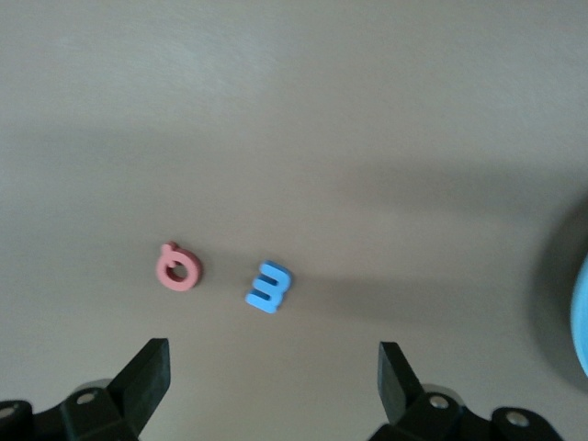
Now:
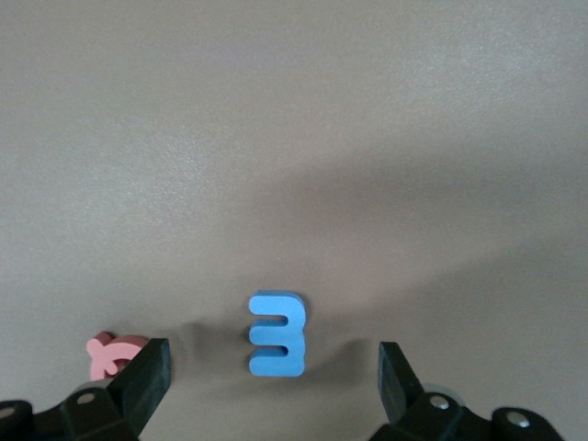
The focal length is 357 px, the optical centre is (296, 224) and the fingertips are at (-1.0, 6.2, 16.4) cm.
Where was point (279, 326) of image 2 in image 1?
[271, 284]
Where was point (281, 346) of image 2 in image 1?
[268, 295]
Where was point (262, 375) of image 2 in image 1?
[251, 304]
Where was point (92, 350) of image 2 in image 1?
[164, 250]
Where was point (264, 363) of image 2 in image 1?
[255, 299]
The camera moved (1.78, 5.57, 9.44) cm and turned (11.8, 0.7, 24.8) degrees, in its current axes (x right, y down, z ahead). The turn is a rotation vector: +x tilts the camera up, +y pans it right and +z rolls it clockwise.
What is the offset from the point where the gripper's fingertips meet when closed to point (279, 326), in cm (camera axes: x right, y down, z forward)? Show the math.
Match in image 1: (271, 284)
Lens distortion: small
With the camera's turn undone = (271, 284) rotated by (-11.8, -0.7, -24.8) degrees = (311, 368)
Disparity in y = 368 − 326 = 42 px
Pixels from centre = 368 − 224 = 144 px
Depth = (focal length × move down − pixels from centre × move ahead) / disparity = (357 × 5.57 − 144 × 9.44) / 42 = (1988.49 − 1359.36) / 42 = 629.13 / 42 = 15.0 cm
Right of the camera = (x − centre x) × depth / focal length = (279 − 296) × 15.0 / 357 = -0.7 cm
Down from the camera = (y − centre y) × depth / focal length = (326 − 224) × 15.0 / 357 = 4.3 cm
From the fingertips = (right, down, depth) − fingertips = (-0.7, 4.3, 15.0) − (-1.0, 6.2, 16.4) = (0.3, -1.9, -1.4) cm
Between the fingers? no
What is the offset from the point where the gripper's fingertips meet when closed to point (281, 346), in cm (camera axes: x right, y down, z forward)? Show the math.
Match in image 1: (268, 295)
Lens distortion: small
With the camera's turn undone = (268, 295) rotated by (-11.8, -0.7, -24.8) degrees = (313, 380)
Disparity in y = 380 − 346 = 34 px
Pixels from centre = 380 − 224 = 156 px
Depth = (focal length × move down − pixels from centre × move ahead) / disparity = (357 × 5.57 − 156 × 9.44) / 34 = (1988.49 − 1472.64) / 34 = 515.85 / 34 = 15.2 cm
Right of the camera = (x − centre x) × depth / focal length = (281 − 296) × 15.2 / 357 = -0.6 cm
Down from the camera = (y − centre y) × depth / focal length = (346 − 224) × 15.2 / 357 = 5.2 cm
From the fingertips = (right, down, depth) − fingertips = (-0.6, 5.2, 15.2) − (-1.0, 6.2, 16.4) = (0.4, -1.0, -1.2) cm
Between the fingers? maybe
